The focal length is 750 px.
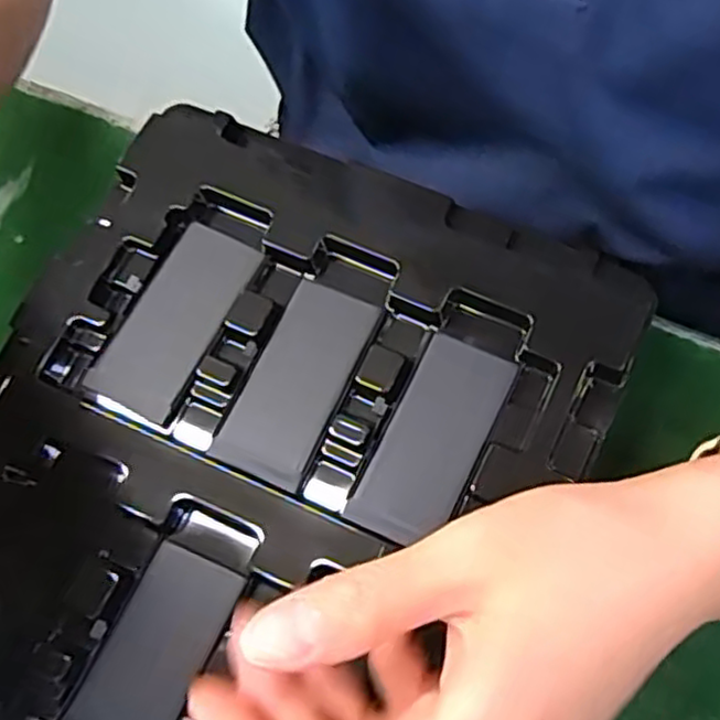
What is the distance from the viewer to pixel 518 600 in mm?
174

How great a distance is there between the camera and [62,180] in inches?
15.35

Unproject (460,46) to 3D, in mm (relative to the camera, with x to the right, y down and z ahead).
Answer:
(34, -100, 242)

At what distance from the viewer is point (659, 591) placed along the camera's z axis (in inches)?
7.28

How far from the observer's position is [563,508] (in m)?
0.191

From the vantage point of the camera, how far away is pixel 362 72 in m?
0.313

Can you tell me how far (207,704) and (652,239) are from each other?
0.673 ft

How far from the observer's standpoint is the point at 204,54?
72.6cm

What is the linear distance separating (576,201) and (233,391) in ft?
0.481

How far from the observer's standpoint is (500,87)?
243 millimetres

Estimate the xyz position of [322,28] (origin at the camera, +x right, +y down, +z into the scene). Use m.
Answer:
(-0.012, -0.136, 0.319)

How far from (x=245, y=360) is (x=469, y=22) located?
142mm

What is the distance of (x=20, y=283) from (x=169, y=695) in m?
0.214

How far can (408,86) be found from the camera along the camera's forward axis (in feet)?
0.954

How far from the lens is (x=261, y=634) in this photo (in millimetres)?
176

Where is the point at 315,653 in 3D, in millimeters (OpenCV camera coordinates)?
(-9, 68, 173)

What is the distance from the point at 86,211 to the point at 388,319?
0.178m
